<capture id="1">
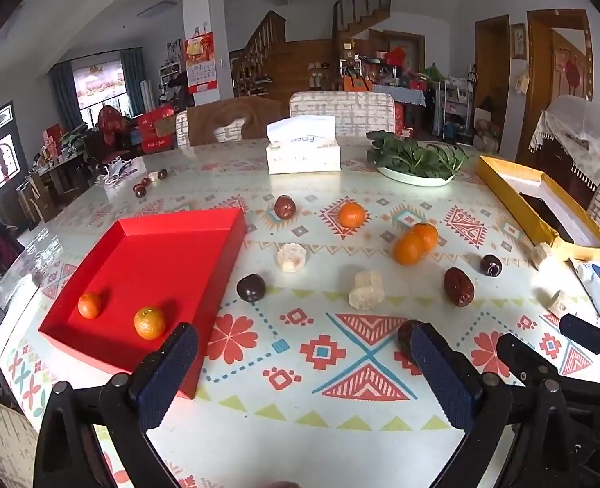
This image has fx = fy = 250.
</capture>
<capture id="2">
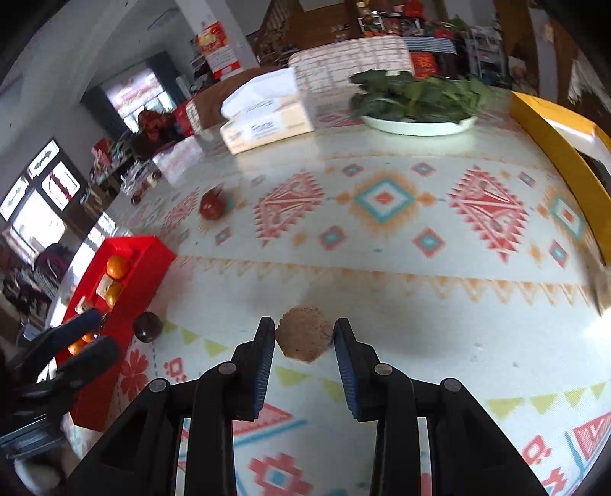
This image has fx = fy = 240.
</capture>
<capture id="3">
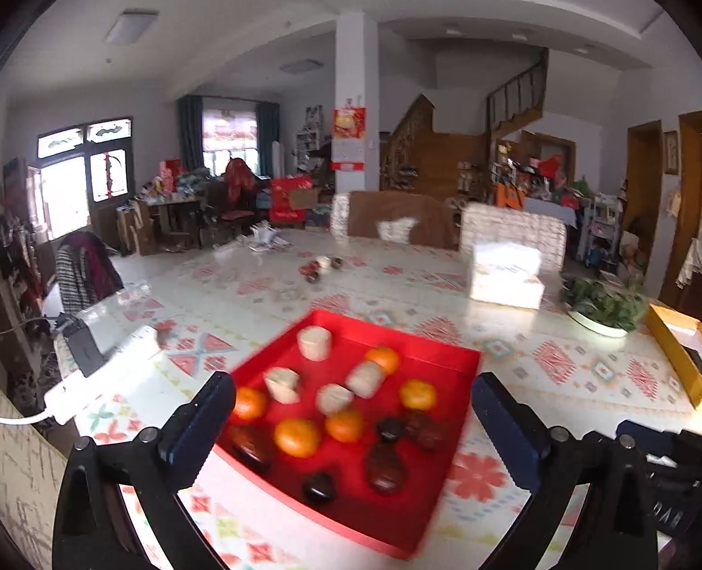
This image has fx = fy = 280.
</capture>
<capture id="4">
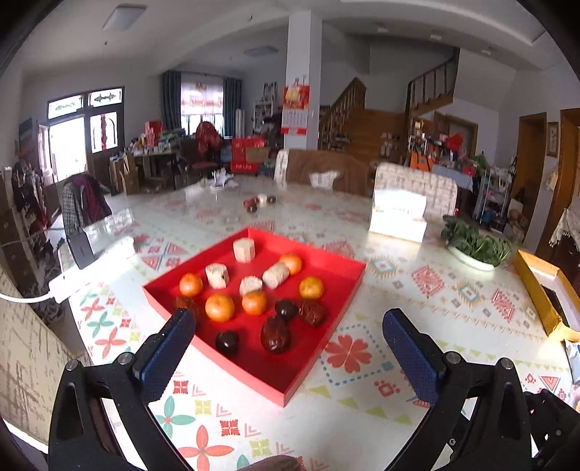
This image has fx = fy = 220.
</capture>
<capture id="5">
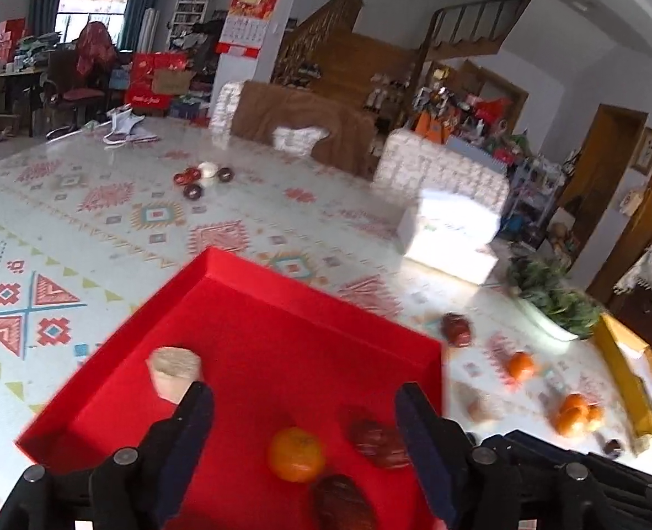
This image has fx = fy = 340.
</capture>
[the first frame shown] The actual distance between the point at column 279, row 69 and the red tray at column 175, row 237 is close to 4138 millimetres.
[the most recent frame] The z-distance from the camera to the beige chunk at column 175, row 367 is 194 millimetres.
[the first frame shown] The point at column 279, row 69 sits 3363 millimetres from the camera.
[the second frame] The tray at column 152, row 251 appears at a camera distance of 210 millimetres.
